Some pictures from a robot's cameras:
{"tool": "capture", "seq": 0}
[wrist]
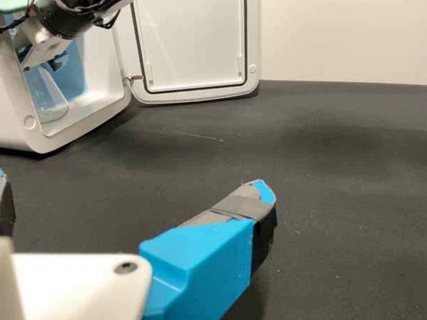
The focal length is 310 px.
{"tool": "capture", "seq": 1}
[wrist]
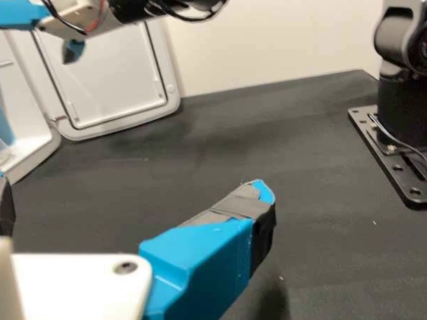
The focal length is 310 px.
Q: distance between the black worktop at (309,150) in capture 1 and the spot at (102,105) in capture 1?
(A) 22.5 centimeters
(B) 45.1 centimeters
B
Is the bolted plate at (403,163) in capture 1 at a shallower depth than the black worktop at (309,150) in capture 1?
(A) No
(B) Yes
B
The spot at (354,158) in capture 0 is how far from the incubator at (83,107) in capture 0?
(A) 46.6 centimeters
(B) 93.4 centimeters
A
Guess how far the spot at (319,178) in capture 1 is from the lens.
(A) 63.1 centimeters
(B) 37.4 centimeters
B
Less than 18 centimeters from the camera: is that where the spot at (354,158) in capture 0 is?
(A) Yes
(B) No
B
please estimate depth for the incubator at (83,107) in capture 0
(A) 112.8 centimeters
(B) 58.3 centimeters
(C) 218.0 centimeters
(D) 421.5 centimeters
B
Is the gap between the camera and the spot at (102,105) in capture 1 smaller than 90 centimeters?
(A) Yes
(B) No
A
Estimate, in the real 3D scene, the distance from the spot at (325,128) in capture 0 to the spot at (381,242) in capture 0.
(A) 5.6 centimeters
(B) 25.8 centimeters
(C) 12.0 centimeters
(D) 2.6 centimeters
B
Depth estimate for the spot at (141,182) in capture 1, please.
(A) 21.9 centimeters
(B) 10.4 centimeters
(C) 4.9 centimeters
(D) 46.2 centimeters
D
